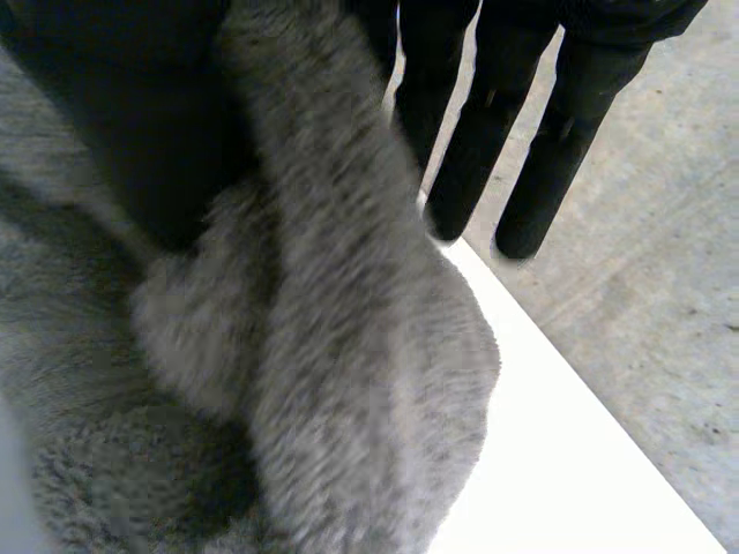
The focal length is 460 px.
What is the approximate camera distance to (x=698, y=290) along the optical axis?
21.08 inches

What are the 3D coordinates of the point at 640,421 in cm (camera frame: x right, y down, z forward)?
(33.4, 18.1, 54.8)

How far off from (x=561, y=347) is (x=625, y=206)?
0.205m

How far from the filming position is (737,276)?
1.694 feet

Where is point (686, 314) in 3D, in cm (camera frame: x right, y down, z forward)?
(38.4, 4.9, 53.9)

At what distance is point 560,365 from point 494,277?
0.513 feet

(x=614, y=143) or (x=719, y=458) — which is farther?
(x=614, y=143)

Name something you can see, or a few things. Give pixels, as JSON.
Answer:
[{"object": "towel", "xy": [348, 382]}]

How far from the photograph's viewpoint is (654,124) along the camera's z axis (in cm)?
58.7

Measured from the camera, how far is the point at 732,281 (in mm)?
519

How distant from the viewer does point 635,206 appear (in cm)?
58.5

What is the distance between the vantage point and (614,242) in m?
0.593

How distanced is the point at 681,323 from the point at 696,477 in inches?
6.83

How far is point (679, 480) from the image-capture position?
51.9cm

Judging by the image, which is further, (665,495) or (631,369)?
(631,369)

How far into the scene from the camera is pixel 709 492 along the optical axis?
50.3cm

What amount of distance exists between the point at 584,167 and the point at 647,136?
8.1 centimetres

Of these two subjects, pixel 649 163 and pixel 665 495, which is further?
pixel 649 163
